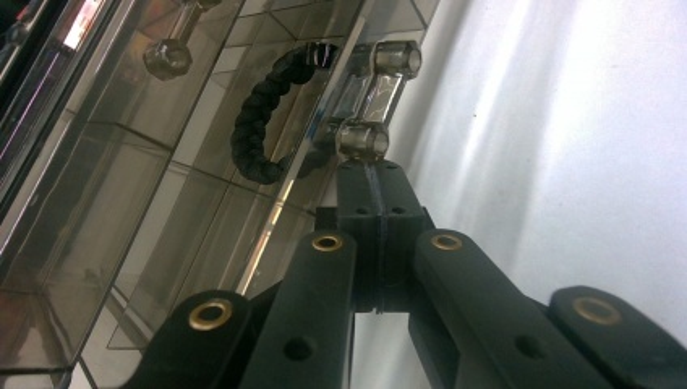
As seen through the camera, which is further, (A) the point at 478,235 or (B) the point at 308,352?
(A) the point at 478,235

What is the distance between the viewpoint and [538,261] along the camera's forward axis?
10.5 centimetres

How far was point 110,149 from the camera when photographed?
103 mm

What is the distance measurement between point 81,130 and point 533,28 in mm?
157

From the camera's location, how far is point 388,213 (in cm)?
8.1

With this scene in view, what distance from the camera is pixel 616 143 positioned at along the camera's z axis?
0.342ft

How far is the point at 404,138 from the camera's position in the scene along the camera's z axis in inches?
6.00

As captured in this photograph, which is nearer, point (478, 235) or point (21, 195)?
point (21, 195)

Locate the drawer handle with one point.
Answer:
[373,98]

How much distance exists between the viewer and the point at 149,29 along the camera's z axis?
10.2cm

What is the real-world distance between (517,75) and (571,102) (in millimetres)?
23

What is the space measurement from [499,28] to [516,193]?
7.3cm

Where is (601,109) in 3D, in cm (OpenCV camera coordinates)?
(8.1, -2.7, 11.0)

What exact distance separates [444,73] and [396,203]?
91 mm

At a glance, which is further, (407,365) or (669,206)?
(407,365)

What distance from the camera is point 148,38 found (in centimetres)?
10.2

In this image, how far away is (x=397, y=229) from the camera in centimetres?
8.0

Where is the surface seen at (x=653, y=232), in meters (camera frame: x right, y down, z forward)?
(0.082, 0.010, 0.092)
